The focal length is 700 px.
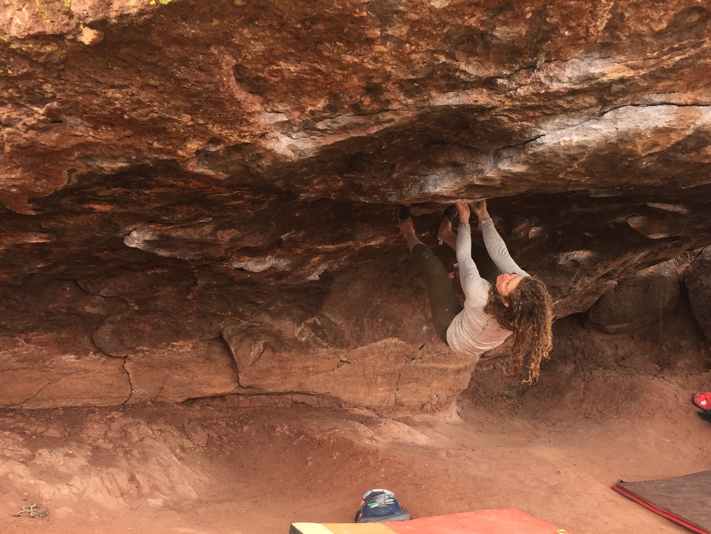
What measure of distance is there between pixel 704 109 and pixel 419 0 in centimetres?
141

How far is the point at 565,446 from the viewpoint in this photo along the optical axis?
5.99 meters

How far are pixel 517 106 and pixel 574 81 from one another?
0.25m

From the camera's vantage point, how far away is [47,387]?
183 inches

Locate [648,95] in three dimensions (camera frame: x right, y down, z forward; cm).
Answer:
(120, -69, 287)

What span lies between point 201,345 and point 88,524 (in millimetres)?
1510

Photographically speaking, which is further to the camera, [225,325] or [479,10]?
[225,325]

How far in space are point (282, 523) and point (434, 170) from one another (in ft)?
7.76

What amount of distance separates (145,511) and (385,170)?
8.20ft

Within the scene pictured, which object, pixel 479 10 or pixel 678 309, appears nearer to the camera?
pixel 479 10

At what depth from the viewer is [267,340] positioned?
5.18 metres

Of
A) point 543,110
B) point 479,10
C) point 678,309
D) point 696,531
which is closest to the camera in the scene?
point 479,10

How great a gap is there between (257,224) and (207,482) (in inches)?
74.3

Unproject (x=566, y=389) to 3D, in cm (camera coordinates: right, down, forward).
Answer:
(216, 126, 702)

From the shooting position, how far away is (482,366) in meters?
6.93

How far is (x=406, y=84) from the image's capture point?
2741mm

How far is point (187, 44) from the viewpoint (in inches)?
97.9

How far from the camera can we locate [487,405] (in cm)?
669

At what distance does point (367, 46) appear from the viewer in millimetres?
2533

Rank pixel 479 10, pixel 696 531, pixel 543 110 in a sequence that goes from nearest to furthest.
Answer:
pixel 479 10, pixel 543 110, pixel 696 531

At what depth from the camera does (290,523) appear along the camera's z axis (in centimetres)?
425

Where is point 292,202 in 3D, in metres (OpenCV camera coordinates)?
(-0.34, -0.34, 3.82)

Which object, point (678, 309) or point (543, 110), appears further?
point (678, 309)
